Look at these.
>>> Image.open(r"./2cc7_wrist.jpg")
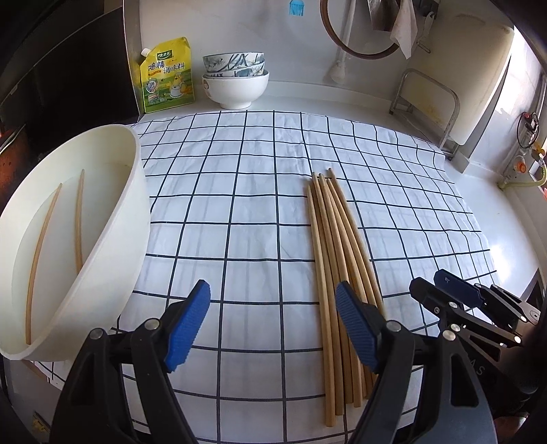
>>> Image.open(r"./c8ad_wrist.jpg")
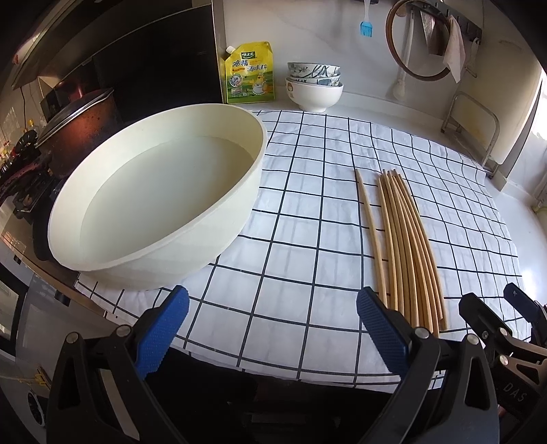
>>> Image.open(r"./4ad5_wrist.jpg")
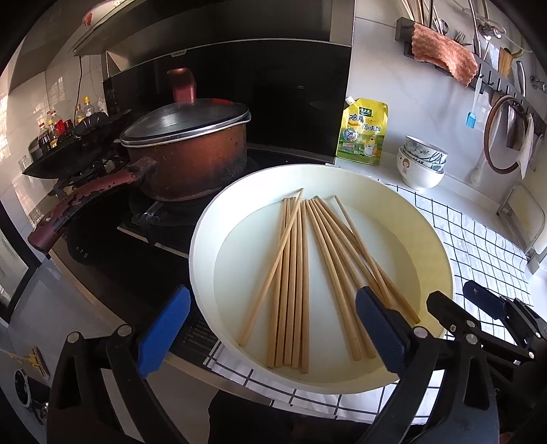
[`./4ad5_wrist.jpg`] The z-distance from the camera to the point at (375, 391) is 15 cm.
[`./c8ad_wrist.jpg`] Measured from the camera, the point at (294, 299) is 17 cm away.
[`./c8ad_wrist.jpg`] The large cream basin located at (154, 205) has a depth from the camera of 21 cm.
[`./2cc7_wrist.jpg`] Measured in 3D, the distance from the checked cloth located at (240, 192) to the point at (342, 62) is 44 cm.
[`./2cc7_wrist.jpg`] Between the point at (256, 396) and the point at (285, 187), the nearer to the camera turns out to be the point at (256, 396).
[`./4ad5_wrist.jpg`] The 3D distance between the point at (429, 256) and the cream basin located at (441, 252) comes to 2 cm.
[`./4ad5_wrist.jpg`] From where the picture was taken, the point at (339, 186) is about 31 cm away.
